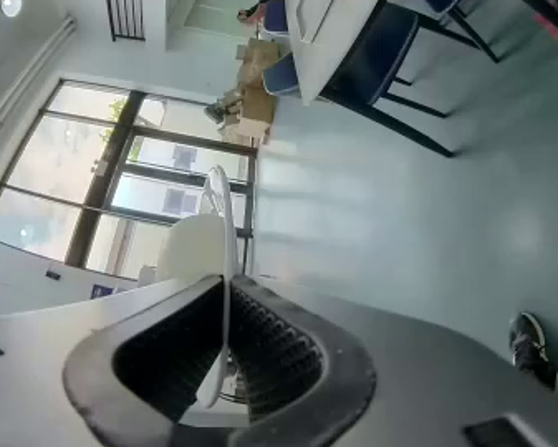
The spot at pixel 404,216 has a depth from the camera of 1.3 m.
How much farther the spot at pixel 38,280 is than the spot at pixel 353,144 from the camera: 0.8 m.
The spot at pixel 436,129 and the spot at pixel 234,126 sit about 3.4 m from each other.
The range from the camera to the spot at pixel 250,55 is 3.7 m.
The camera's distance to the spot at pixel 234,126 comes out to 3.9 m.
